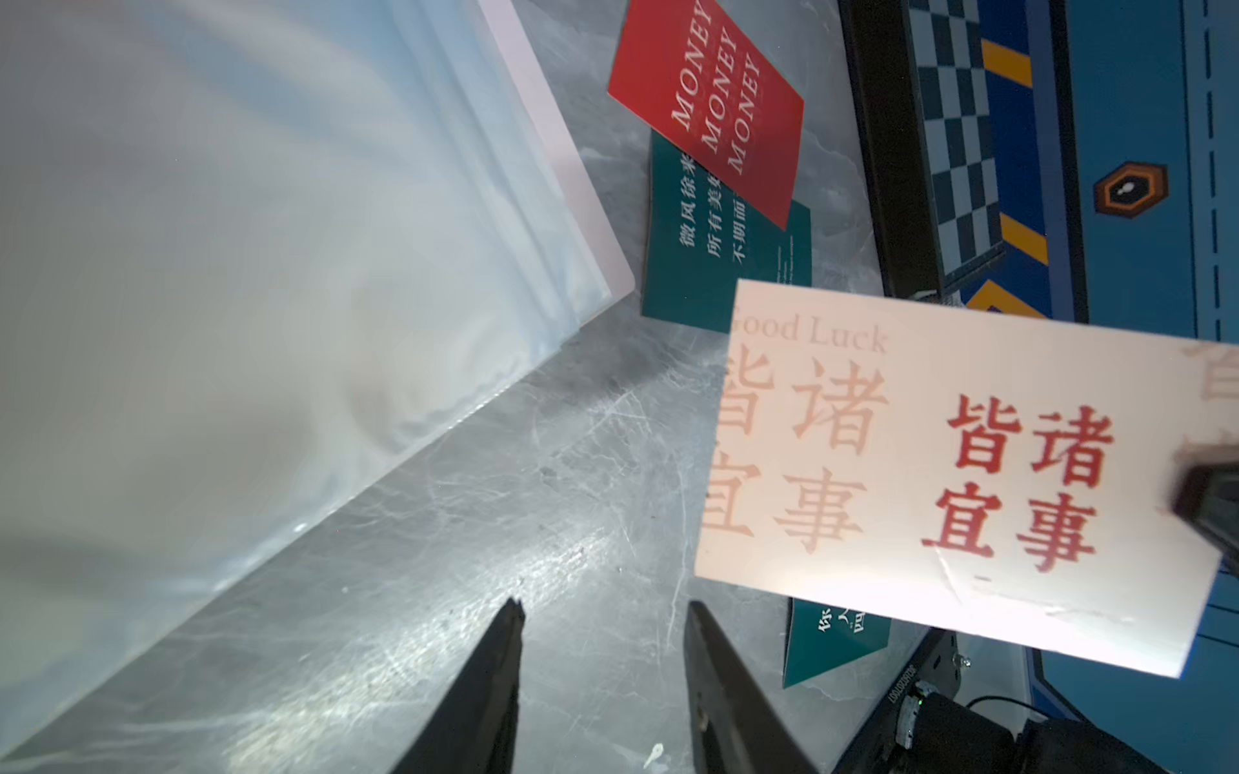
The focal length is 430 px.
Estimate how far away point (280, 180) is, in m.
0.135
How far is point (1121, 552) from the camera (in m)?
0.124
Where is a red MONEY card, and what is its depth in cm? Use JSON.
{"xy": [694, 79], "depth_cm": 24.0}
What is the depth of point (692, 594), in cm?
23.9
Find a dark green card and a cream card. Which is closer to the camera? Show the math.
Dark green card: at (716, 243), depth ≈ 24.7 cm
Cream card: at (944, 474), depth ≈ 12.7 cm
Depths: 12.7 < 24.7
Closer to the camera: cream card
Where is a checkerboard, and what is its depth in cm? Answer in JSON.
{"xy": [948, 138], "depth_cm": 33.8}
